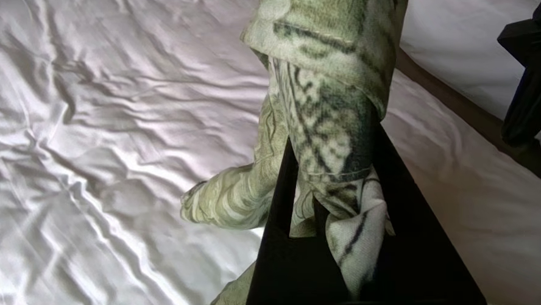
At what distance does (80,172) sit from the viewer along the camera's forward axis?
53.3cm

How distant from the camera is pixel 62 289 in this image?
1.459 ft

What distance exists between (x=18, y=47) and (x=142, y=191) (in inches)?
13.71

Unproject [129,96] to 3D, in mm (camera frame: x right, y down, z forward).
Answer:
(-212, -85, 614)

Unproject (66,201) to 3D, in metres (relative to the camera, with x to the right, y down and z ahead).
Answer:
(-0.248, 0.060, 0.505)

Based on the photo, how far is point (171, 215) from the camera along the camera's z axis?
0.504 meters

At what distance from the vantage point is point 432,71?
1176 mm

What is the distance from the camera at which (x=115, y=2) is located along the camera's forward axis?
751 mm

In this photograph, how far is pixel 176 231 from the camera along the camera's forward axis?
19.26 inches

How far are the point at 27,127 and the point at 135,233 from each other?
23.2 centimetres

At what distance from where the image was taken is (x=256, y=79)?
66.1 cm

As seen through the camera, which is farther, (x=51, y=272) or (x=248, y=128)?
(x=248, y=128)

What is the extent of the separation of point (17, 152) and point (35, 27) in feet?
0.852

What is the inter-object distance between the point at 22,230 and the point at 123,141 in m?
0.159

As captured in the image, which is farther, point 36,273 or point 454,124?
point 454,124

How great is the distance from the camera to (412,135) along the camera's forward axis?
2.018 feet

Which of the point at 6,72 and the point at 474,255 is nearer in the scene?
the point at 474,255

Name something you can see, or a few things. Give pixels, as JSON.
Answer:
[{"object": "cloth", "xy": [328, 2]}]
